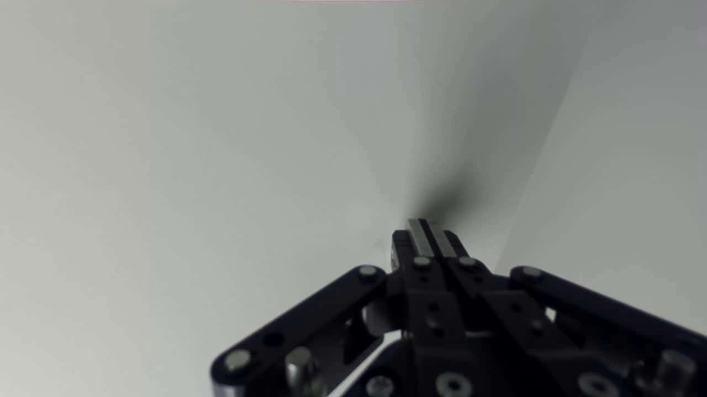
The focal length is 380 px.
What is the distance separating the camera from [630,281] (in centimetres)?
48.3

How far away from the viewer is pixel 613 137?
1.385 ft

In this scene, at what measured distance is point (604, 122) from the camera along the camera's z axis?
41.6 cm
